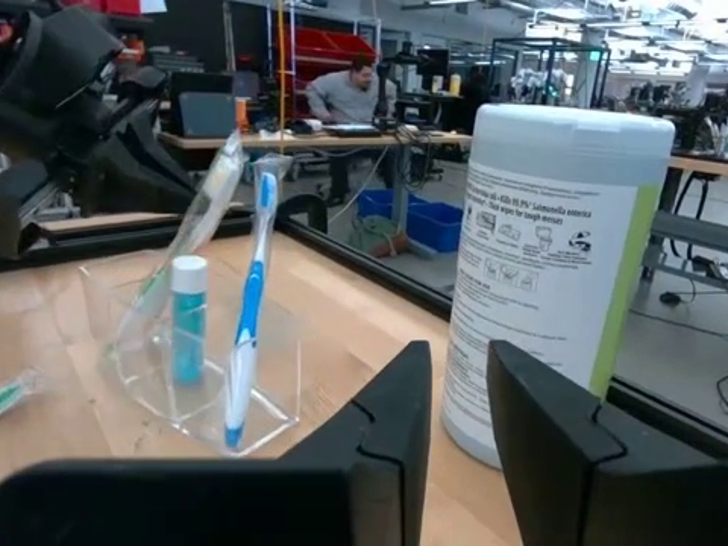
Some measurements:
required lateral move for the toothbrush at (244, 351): Left
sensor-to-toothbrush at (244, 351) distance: 25.9 cm
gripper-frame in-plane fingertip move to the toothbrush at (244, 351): Left: 9.8 cm, then down: 7.3 cm
